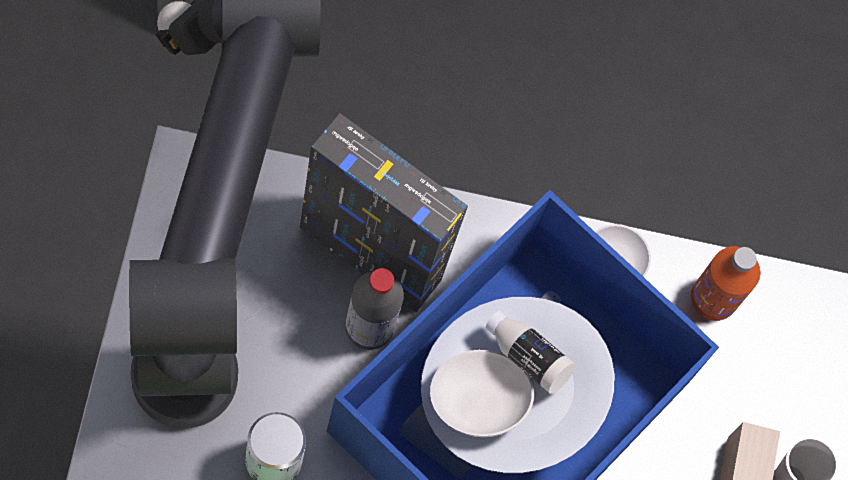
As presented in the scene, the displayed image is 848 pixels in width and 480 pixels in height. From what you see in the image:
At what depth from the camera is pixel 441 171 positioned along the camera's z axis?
3698 millimetres

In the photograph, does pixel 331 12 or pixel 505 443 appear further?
pixel 331 12

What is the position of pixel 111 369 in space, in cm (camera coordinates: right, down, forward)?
(-41.3, 17.1, 259.8)

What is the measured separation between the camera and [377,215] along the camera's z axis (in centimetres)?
247.1

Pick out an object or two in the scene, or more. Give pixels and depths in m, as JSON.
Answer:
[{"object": "can", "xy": [275, 447], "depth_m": 2.474}, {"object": "bottle", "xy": [531, 352], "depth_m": 2.492}]

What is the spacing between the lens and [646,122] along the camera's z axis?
377.9 centimetres

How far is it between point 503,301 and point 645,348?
0.230m

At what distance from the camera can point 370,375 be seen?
248.7 centimetres

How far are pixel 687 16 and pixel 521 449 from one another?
159.3 cm

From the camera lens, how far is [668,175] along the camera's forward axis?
3.746 metres

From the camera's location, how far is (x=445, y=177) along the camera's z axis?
3694 millimetres

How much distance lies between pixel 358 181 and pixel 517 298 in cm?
30.3

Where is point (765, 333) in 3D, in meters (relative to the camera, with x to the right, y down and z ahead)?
(0.472, 0.129, 2.716)

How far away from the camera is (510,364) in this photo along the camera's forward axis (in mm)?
2539

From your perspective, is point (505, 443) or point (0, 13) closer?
point (505, 443)

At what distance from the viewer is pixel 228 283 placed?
2141 millimetres

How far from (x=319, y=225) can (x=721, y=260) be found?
1.764 ft

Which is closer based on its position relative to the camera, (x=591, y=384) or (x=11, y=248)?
(x=591, y=384)
